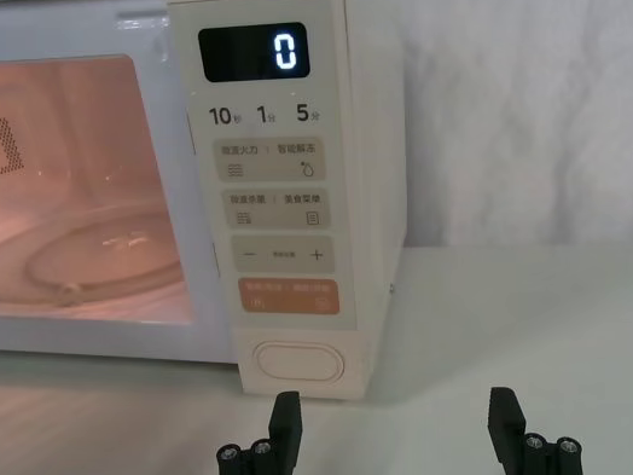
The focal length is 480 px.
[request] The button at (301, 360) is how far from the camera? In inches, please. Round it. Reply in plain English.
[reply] In camera coordinates, the button at (301, 360) has a depth of 11 inches.
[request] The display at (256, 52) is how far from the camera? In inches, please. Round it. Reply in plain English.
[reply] In camera coordinates, the display at (256, 52) has a depth of 9 inches.
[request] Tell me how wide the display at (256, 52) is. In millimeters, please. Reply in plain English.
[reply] Width-wise, the display at (256, 52) comes in at 23 millimeters.
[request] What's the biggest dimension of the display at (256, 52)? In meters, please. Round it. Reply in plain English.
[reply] The maximum extent of the display at (256, 52) is roughly 0.05 meters.
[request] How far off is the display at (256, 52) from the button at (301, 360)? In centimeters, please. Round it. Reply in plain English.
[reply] The vector from the button at (301, 360) to the display at (256, 52) has a length of 17 centimeters.
